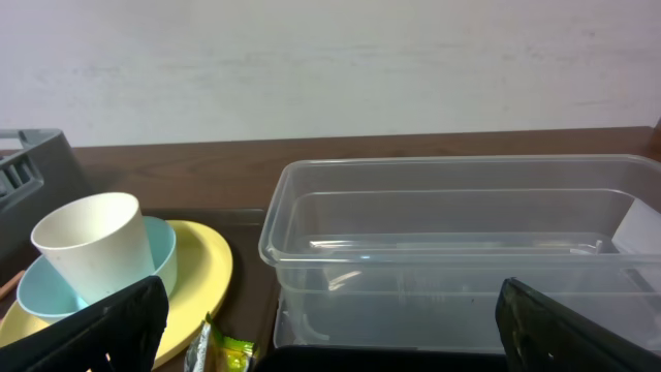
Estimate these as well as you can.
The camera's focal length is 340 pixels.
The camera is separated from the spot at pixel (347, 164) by 31 cm.
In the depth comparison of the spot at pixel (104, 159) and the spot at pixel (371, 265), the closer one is the spot at pixel (371, 265).
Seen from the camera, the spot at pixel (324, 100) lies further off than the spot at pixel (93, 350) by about 51 cm.
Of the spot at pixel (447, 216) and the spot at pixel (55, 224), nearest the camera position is the spot at pixel (55, 224).
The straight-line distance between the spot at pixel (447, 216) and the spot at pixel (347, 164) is 12 cm.
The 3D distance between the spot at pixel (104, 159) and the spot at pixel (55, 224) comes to 38 cm.
